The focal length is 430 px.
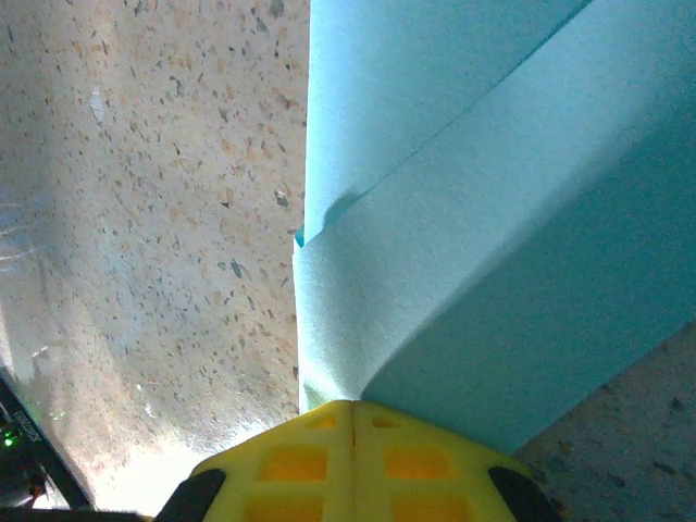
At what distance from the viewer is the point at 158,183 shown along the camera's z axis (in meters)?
0.119

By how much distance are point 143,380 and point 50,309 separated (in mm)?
100

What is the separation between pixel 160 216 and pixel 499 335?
0.100m

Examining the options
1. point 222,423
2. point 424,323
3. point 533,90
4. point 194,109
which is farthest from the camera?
point 222,423

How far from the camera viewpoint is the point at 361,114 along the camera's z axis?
7.0 cm

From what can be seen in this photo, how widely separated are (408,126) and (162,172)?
0.078 meters

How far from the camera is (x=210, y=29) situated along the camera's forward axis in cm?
8.8

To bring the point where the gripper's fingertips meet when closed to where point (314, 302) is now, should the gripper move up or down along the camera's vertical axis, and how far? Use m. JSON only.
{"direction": "up", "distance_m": 0.027}

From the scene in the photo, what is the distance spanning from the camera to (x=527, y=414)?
67 millimetres

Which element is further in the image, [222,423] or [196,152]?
[222,423]

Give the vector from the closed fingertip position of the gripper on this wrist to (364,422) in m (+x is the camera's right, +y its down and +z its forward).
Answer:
(0.001, -0.005, -0.014)

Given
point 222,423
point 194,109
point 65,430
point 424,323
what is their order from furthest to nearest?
point 65,430 → point 222,423 → point 194,109 → point 424,323

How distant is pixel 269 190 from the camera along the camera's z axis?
0.297 ft

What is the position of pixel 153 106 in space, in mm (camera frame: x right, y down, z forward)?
(-51, -41, 109)

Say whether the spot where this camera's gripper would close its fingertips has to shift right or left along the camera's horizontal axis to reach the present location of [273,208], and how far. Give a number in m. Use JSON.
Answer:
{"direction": "left", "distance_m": 0.018}

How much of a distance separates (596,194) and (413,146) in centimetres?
2.7

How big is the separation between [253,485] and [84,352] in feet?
0.634

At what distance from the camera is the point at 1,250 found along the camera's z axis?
26.1 centimetres

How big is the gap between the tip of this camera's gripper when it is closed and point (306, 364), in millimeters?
17

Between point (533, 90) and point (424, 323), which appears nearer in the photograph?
point (533, 90)

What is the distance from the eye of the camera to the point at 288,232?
9.1 centimetres

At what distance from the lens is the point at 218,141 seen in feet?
0.317

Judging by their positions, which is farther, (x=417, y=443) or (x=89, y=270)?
(x=89, y=270)

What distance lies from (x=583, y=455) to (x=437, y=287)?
0.109 ft

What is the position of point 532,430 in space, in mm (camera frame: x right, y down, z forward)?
(29, 26, 67)

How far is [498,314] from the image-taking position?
66mm

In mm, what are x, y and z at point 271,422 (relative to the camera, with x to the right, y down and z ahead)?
(-22, 43, 118)
